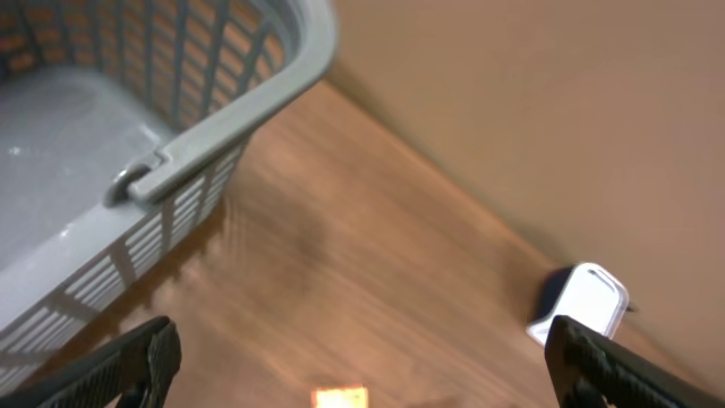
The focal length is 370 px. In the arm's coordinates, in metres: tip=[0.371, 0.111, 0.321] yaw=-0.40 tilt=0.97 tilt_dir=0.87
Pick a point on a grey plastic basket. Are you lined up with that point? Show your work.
Grey plastic basket: at (237, 113)
Going straight down, the gripper lands at: (229, 367)
Offset right in the image ≈ -0.040 m (measured in the arm's xy plane; from this camera angle, the point appears right of the landing spot)
Offset up in the image ≈ 0.102 m
Image right, in the arm's axes = (cos(yaw), sin(yaw)) = (cos(-0.40), sin(-0.40)) = (0.921, -0.389)
Image up, in the arm's axes = (-sin(yaw), cos(yaw)) = (0.389, 0.921)
Move = offset right × image right + offset up × image up = -0.040 × (0.921, -0.389) + 0.102 × (0.389, 0.921) = (0.003, 0.110) m
New position = tip + move = (0.371, 0.111) + (0.003, 0.110) = (0.374, 0.221) m
Distance to move = √(0.003² + 0.110²) = 0.110 m
Lined up (within 0.02 m)? 0.110 ≥ 0.02, so no
